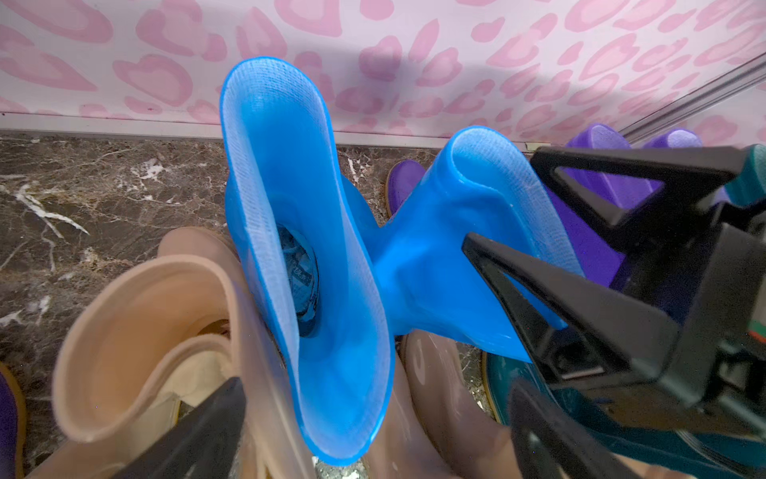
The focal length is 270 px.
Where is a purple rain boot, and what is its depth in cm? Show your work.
Pixel: (405, 175)
Opposite edges: (385, 201), (415, 161)
Span in the image = √((415 − 385)² + (201 − 161)²) = 50 px
True span ≈ 7.3 cm
Depth = focal length × true span ÷ span in the image = 270 × 7.3 ÷ 50 = 39.4 cm
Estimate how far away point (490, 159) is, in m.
0.16
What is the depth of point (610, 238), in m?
0.15
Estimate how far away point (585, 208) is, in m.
0.16
